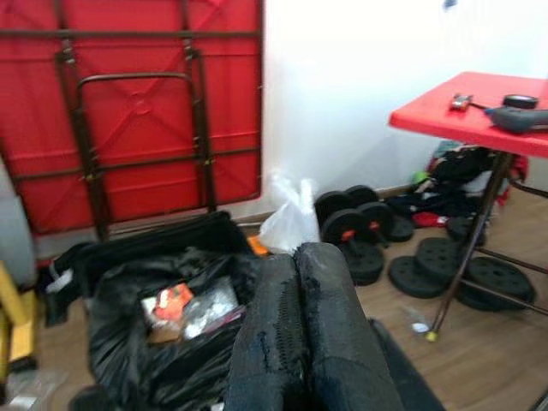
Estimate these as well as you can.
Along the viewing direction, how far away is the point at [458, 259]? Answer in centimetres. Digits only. 133.1
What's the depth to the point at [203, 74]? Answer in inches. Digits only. 44.2
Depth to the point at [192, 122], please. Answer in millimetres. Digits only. 1195
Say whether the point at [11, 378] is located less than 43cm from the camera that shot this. no
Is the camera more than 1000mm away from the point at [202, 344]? no
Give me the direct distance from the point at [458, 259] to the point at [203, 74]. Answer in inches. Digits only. 45.2
